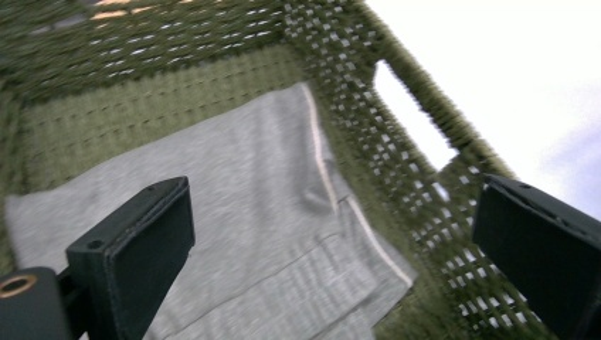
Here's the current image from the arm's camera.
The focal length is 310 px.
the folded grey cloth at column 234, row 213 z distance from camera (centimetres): 22.5
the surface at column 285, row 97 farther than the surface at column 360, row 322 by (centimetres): 4.9
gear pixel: No gear in view
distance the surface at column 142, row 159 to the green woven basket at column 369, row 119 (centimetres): 18.0
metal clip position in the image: Not in this picture
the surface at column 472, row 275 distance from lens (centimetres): 18.6
